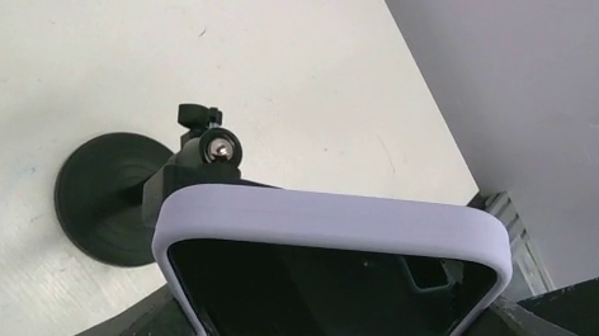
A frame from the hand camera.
tool tip to the phone seen at [331, 310]: 2.4cm
